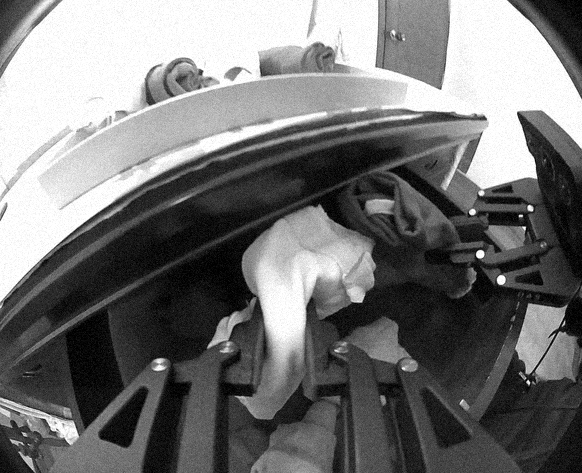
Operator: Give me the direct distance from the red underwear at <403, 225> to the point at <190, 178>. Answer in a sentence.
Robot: Measured point to point, the red underwear at <403, 225> and the point at <190, 178> are 12.2 cm apart.
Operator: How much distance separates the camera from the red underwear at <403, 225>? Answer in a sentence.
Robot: In camera coordinates, the red underwear at <403, 225> has a depth of 12.5 cm.
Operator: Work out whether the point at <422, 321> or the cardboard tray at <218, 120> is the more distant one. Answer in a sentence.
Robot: Of the point at <422, 321> and the cardboard tray at <218, 120>, the more remote from the camera is the point at <422, 321>.
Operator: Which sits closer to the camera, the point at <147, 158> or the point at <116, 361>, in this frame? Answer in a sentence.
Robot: Of the point at <147, 158> and the point at <116, 361>, the one in front from the camera's view is the point at <147, 158>.
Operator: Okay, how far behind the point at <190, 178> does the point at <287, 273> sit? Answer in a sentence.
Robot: The distance from the camera to the point at <287, 273> exceeds that to the point at <190, 178> by 2.5 cm.
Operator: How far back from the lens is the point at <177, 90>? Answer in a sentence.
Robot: Along the camera's viewing axis, the point at <177, 90> is 14.9 cm out.
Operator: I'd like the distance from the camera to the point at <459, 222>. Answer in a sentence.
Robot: The point at <459, 222> has a depth from the camera of 13.9 cm.
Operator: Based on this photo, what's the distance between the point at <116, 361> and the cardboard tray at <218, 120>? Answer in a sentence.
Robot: The point at <116, 361> and the cardboard tray at <218, 120> are 24.6 cm apart.
